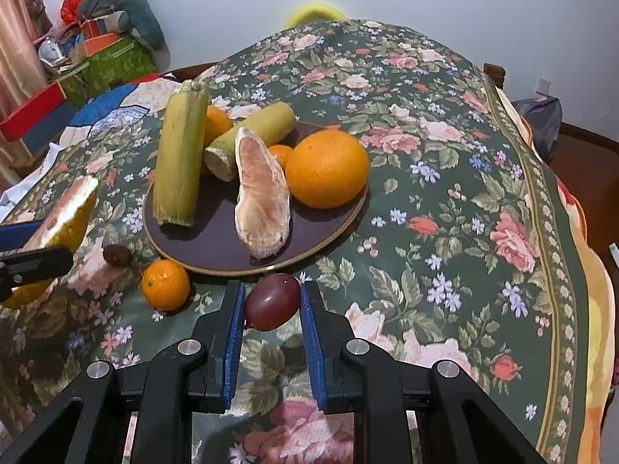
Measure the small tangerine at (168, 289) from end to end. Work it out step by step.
True size ≈ 3.5 cm
Edge pixels: (150, 263), (181, 307)
Size in pixels = sqrt((181 - 150)^2 + (307 - 263)^2) = 54 px
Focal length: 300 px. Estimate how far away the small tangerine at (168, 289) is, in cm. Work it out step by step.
Depth = focal length * true size / size in pixels = 300 * 3.5 / 54 = 19.4 cm
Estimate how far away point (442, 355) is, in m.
0.14
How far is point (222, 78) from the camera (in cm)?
56.6
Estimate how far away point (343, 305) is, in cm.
17.4
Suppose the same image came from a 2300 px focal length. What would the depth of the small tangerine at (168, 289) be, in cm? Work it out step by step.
Depth = focal length * true size / size in pixels = 2300 * 3.5 / 54 = 149.1 cm
